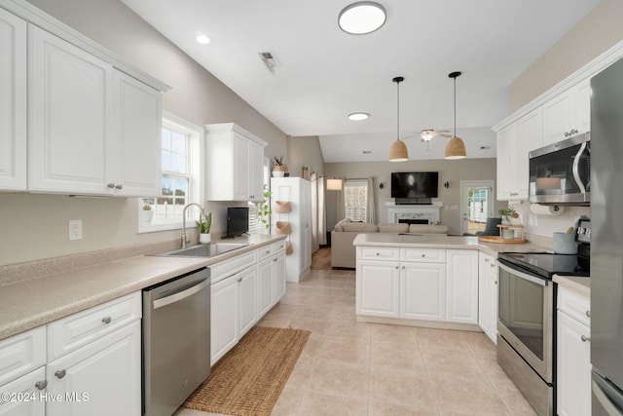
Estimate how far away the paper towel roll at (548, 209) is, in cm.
264.6
